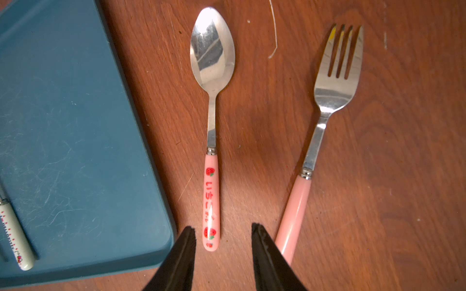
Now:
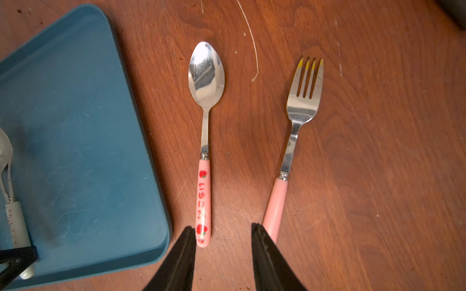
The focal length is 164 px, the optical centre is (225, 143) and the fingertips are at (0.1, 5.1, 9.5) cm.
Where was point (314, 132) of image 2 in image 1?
[345, 121]
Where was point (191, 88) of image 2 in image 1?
[193, 69]
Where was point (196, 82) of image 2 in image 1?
[199, 61]
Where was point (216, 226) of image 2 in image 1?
[226, 227]
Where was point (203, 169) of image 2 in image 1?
[210, 166]
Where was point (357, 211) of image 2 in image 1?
[393, 214]
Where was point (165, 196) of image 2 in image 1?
[167, 195]
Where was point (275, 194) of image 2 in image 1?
[296, 194]
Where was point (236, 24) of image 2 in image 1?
out of view
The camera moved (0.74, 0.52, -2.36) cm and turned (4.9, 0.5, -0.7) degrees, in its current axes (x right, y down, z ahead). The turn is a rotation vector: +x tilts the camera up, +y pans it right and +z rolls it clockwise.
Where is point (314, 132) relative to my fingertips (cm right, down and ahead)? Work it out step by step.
Same point in image 1: (345, 121)
Lens distortion: small
Without the rotation = (345, 121) rotated by (-4.9, -0.5, 0.7) degrees = (342, 137)
Disparity in x = 342 - 314 = 28 px
Pixels from centre = 342 - 225 = 117 px
Depth = (focal length × move right - pixels from centre × move ahead) / disparity = (164 × 0.74 - 117 × (-2.36)) / 28 = (121.36 - (-276.12)) / 28 = 397.48 / 28 = 14.2 cm
Right of the camera ≈ 7.8 cm
Down from the camera ≈ -0.8 cm
From the fingertips = (right, down, depth) - fingertips = (7.8, -0.8, 14.2) - (0.1, 5.1, 9.5) = (7.7, -5.9, 4.7) cm
If I closed now, would that point be between the fingertips? no
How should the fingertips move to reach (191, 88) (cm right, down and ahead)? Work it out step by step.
Same point in image 1: (193, 69)
Lens distortion: small
Without the rotation = (193, 69) rotated by (-4.9, -0.5, 0.7) degrees = (193, 85)
Disparity in y = 85 - 88 = -3 px, too small to triangulate
Depth by eye ≈ 15.4 cm
Right of the camera ≈ -3.2 cm
Down from the camera ≈ -4.8 cm
From the fingertips = (right, down, depth) - fingertips = (-3.2, -4.8, 15.4) - (0.1, 5.1, 9.5) = (-3.3, -9.9, 5.9) cm
If I closed now, would that point be between the fingertips? no
